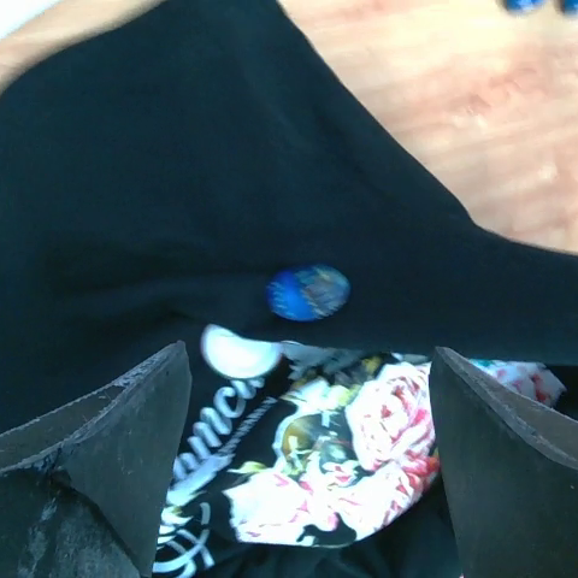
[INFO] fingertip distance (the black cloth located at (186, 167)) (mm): 185
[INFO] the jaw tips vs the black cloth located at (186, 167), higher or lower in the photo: lower
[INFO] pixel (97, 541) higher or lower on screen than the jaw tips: lower
